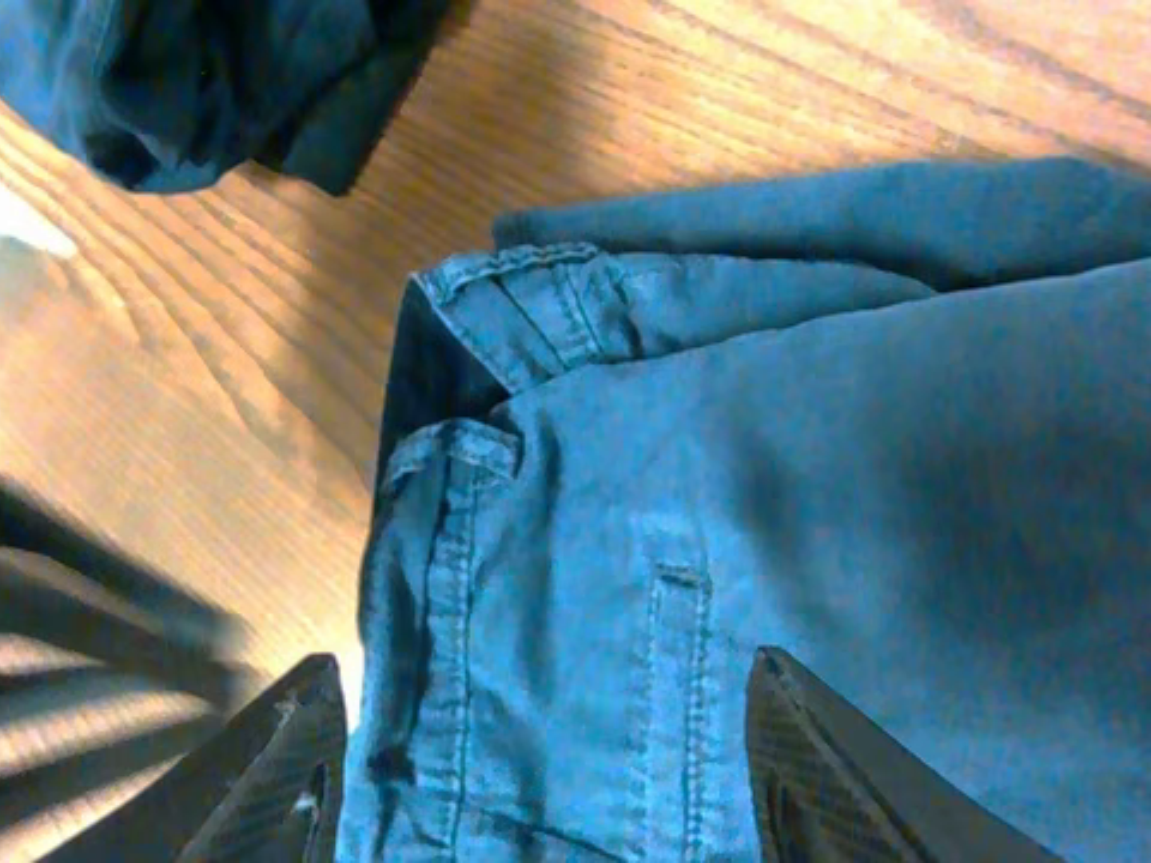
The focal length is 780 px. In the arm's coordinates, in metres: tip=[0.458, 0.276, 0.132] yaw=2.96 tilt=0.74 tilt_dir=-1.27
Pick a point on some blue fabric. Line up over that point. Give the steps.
Blue fabric: at (746, 442)
Spot straight below the gripper: (720, 652)
Error right in the picture ≈ 0.011 m
Error up in the picture ≈ 0.054 m
Picture right, in the arm's axes = (cos(yaw), sin(yaw)) = (cos(2.96), sin(2.96)) = (-0.984, 0.181)
Picture up, in the arm's axes = (-sin(yaw), cos(yaw)) = (-0.181, -0.984)
Move = error right × picture right + error up × picture up = 0.011 × (-0.984, 0.181) + 0.054 × (-0.181, -0.984) = (-0.021, -0.051) m
New position = tip + move = (0.458, 0.276) + (-0.021, -0.051) = (0.437, 0.225) m
Length of the move = √((-0.021)² + (-0.051)²) = 0.055 m
Lined up before moving (within 0.02 m)? 0.055 ≥ 0.02, so no
